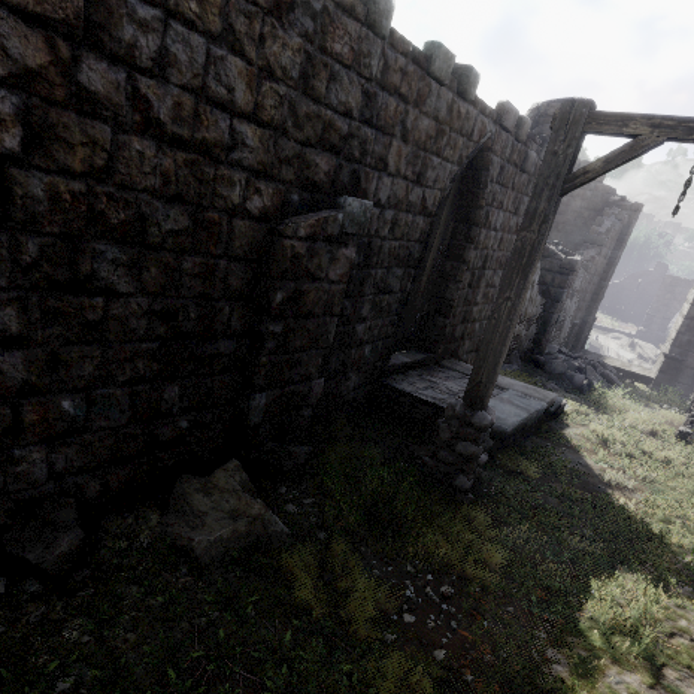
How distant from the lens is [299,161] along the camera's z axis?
518cm

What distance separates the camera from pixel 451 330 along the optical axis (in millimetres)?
10933

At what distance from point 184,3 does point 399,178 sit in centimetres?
379

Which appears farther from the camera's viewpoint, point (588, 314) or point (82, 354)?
point (588, 314)

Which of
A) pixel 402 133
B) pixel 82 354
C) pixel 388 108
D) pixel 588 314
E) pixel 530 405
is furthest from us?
pixel 588 314

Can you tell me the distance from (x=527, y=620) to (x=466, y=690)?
3.75ft

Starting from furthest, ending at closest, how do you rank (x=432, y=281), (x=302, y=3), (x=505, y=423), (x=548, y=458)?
1. (x=432, y=281)
2. (x=548, y=458)
3. (x=505, y=423)
4. (x=302, y=3)

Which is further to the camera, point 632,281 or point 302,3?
point 632,281

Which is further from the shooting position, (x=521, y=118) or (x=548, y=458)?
(x=521, y=118)

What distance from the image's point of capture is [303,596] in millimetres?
3845

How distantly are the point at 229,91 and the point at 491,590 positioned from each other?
533 cm

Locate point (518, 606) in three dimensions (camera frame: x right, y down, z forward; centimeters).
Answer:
(168, 259, 474)

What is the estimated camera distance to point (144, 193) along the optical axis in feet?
12.5

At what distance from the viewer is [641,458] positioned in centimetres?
1003

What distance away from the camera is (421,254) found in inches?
330

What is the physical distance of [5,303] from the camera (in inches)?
124

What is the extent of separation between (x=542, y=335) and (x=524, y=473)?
10.7m

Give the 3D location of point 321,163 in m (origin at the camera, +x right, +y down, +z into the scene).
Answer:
(-0.31, -1.99, 5.44)

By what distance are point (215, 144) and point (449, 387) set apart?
6516 millimetres

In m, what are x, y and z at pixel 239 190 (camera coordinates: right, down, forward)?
(-1.05, -1.48, 4.62)

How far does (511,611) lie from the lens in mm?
4608

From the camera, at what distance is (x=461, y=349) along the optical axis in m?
11.9

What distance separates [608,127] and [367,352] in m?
4.22
